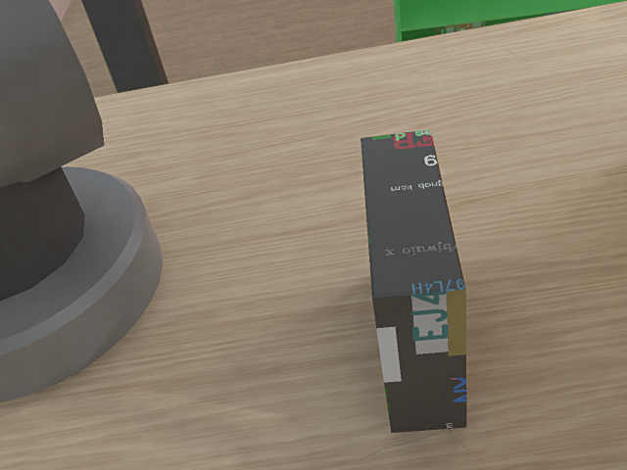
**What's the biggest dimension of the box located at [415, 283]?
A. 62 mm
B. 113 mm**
B

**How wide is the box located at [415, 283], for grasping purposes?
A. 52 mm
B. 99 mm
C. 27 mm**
C

